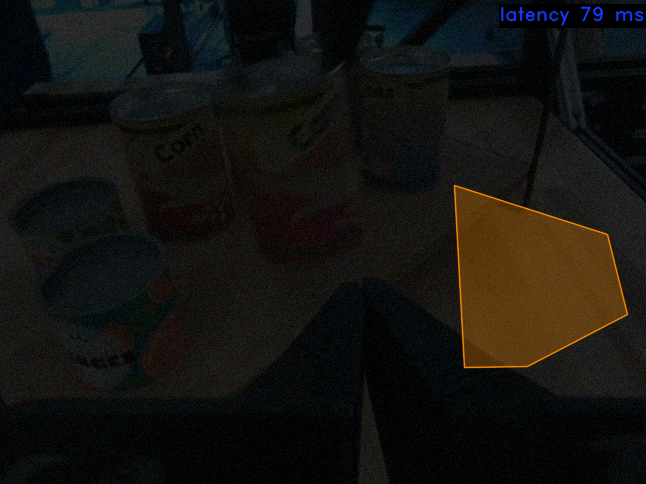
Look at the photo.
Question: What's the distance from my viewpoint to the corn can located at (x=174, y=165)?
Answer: Estimated at 32.0 cm.

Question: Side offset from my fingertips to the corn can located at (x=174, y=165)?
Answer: It's 10.0 cm left.

